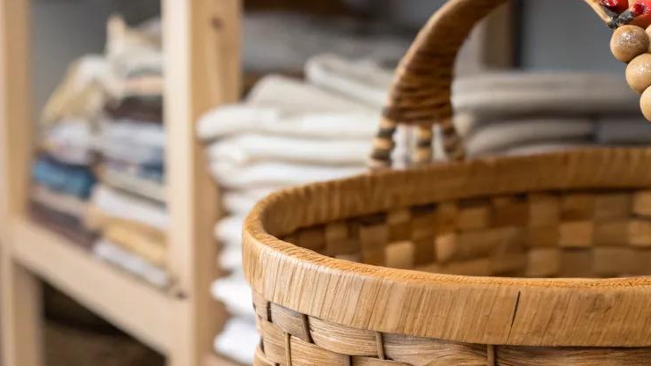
How far into the scene is the stack of folded linen at (347, 130), counting from the camera? About 103.5 centimetres.
